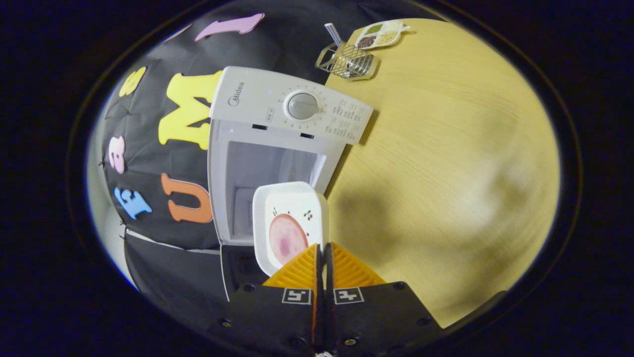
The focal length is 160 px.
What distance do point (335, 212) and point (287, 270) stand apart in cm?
25.3

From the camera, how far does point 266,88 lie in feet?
0.509

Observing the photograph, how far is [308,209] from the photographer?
166 millimetres

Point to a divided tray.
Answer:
(379,35)

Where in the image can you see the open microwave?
(277, 148)

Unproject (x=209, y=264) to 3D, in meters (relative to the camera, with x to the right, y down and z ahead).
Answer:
(-0.622, 0.528, 0.633)

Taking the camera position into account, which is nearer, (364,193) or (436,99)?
(436,99)

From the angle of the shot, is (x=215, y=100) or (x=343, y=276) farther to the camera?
(x=215, y=100)

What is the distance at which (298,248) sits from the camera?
172 millimetres

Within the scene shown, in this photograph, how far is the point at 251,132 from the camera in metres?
0.215

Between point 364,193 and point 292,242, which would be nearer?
point 292,242

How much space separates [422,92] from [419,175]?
0.135 metres

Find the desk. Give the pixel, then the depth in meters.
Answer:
(446, 163), 0.139 meters

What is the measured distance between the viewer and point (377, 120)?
241 mm

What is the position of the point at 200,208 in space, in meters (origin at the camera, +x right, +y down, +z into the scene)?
(-0.537, 0.133, 0.573)

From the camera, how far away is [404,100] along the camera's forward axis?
186mm

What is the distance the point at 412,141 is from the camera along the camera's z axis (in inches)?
7.23

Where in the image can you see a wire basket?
(346, 62)

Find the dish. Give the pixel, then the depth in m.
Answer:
(290, 223), 0.192 m

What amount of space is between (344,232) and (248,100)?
0.303m

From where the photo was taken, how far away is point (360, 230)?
0.868 ft

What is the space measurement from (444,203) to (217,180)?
33.9cm
